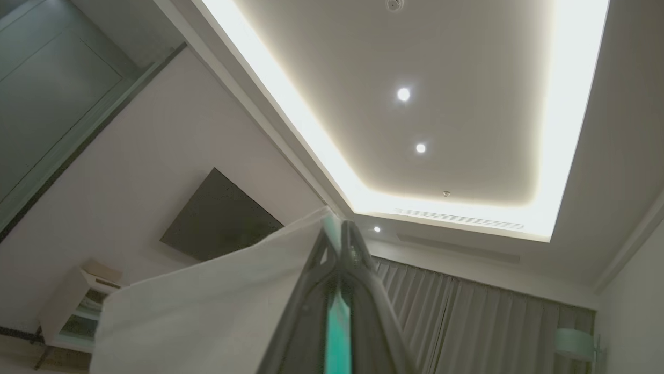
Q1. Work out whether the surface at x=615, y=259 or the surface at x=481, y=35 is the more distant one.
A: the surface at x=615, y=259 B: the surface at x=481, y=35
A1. A

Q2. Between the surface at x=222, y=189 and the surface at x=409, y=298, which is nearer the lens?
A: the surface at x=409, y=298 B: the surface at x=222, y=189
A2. B

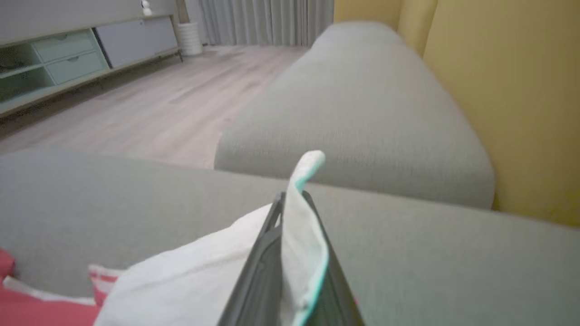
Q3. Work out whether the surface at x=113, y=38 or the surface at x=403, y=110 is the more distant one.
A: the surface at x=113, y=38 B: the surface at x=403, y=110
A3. A

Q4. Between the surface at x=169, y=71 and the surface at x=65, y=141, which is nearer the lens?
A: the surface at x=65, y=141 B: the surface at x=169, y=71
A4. A

